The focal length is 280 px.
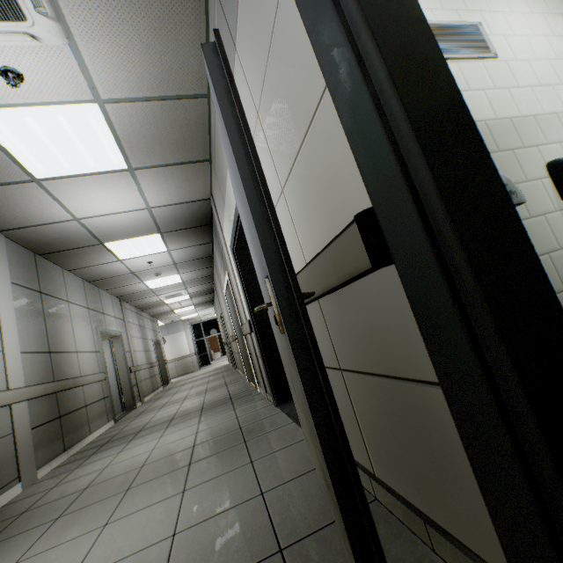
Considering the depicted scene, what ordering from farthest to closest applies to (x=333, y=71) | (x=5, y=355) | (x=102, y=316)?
(x=102, y=316)
(x=5, y=355)
(x=333, y=71)

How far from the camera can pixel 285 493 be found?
159 centimetres

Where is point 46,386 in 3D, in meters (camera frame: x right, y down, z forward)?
(-3.38, 1.51, 4.05)

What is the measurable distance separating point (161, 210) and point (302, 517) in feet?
14.7

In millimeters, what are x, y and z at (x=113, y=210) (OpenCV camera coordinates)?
(-2518, -1058, 4207)

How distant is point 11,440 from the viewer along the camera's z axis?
10.7 ft

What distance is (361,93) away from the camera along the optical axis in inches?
30.2

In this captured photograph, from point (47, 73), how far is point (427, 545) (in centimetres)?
367

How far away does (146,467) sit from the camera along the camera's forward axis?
2.72 metres

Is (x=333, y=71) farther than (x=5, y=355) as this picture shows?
No

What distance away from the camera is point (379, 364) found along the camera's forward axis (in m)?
1.05

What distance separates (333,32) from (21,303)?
204 inches

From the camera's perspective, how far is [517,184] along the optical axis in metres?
1.90

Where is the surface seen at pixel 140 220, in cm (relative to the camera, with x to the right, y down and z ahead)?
(-236, -102, 470)

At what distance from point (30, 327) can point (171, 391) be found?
6121 mm

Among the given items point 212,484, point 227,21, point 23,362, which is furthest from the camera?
point 23,362

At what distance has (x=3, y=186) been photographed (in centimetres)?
315

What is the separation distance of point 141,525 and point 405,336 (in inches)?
78.4

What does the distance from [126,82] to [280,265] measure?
2.59m

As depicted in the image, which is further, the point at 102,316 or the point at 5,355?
the point at 102,316

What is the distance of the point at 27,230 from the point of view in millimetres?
4070

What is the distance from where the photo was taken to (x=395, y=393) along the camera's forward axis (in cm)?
100

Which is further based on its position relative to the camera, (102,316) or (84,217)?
(102,316)
